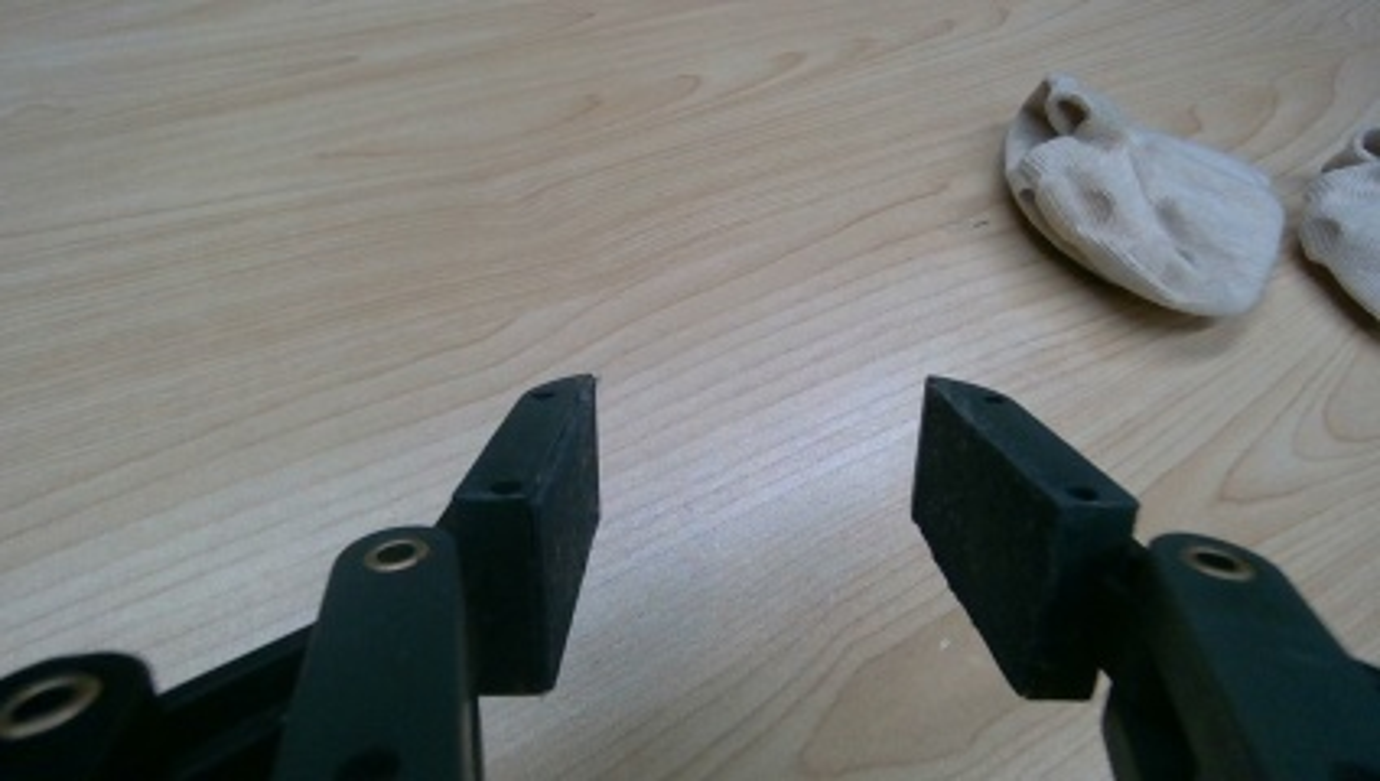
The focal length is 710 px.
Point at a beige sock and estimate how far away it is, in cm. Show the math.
Pixel: (1157, 209)
Endpoints: (1005, 138), (1271, 268)
Apparent size = sqrt((1271 - 1005)^2 + (268 - 138)^2) = 296 px
Physical size ≈ 9.2 cm
Distance from the camera = focal length * physical size / apparent size = 710 * 9.2 / 296 = 22.1 cm
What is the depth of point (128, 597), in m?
0.146
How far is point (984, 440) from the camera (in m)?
0.085
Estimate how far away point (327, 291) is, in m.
0.199
